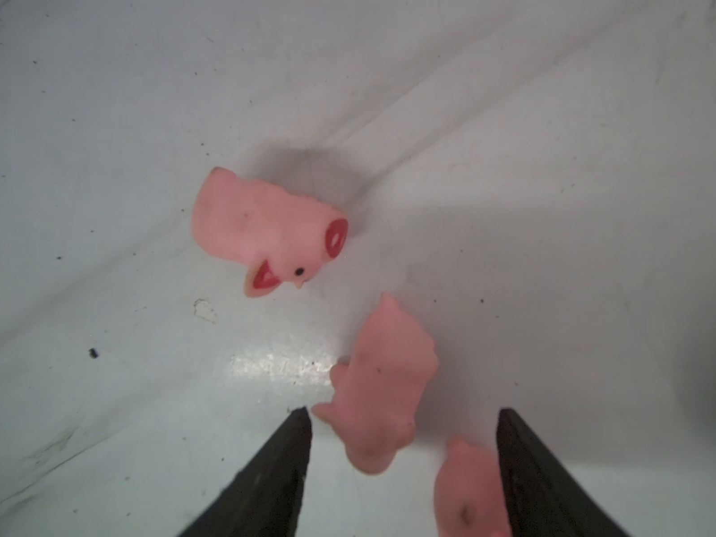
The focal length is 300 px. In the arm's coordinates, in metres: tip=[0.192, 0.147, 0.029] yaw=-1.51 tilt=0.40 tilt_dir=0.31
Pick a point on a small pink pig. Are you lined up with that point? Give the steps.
Small pink pig: at (470, 508)
Spot straight below the gripper: (402, 392)
Gap right in the picture ~ 0.023 m
Gap up in the picture ~ -0.026 m
Picture right, in the arm's axes = (cos(yaw), sin(yaw)) = (cos(-1.51), sin(-1.51)) = (0.061, -0.998)
Picture up, in the arm's axes = (-sin(yaw), cos(yaw)) = (0.998, 0.061)
Move = gap right * picture right + gap up * picture up = 0.023 * (0.061, -0.998) + (-0.026) * (0.998, 0.061) = (-0.025, -0.025) m
New position = tip + move = (0.192, 0.147) + (-0.025, -0.025) = (0.167, 0.122) m
Length of the move = sqrt((-0.025)**2 + (-0.025)**2) = 0.035 m
Lined up (within 0.02 m)? 0.035 >= 0.02, so no
